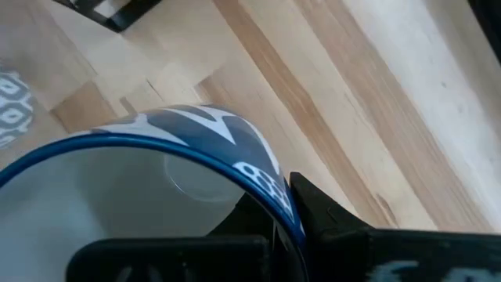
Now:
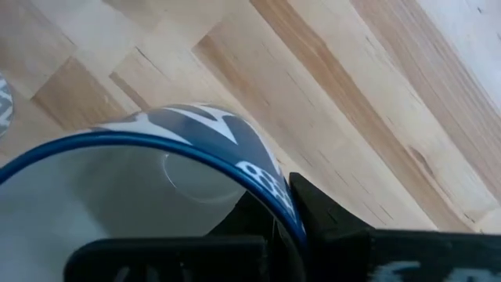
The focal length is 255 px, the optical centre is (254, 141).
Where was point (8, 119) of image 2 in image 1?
[26, 127]
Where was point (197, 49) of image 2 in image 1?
[198, 87]
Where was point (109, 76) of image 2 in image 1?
[120, 99]
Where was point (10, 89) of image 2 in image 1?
[32, 102]
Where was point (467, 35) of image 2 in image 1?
[432, 104]
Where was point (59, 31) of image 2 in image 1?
[83, 59]
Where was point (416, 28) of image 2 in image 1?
[388, 92]
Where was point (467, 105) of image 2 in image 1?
[430, 163]
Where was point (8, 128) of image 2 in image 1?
[24, 134]
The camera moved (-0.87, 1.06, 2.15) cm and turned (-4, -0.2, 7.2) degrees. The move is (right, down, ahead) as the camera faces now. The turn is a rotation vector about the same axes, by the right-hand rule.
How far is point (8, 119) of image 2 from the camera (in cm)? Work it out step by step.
Match in image 1: (26, 127)
Lens distortion: small
Corrected for the turn = (26, 127) rotated by (4, 0.2, -7.2) degrees = (26, 138)
Shift in y = 138 - 119 = 19 px
Pixels from centre = 138 - 141 = -3 px
Depth = (focal length × move down - pixels from centre × move ahead) / shift = (255 × 1.06 - (-3) × 2.15) / 19 = (270.3 - (-6.45)) / 19 = 276.75 / 19 = 14.6 cm
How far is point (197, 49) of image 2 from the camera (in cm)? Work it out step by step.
Match in image 1: (198, 87)
Lens distortion: small
Corrected for the turn = (198, 87) rotated by (4, 0.2, -7.2) degrees = (190, 76)
Shift in y = 76 - 49 = 27 px
Pixels from centre = 76 - 141 = -65 px
Depth = (focal length × move down - pixels from centre × move ahead) / shift = (255 × 1.06 - (-65) × 2.15) / 27 = (270.3 - (-139.75)) / 27 = 410.05 / 27 = 15.2 cm
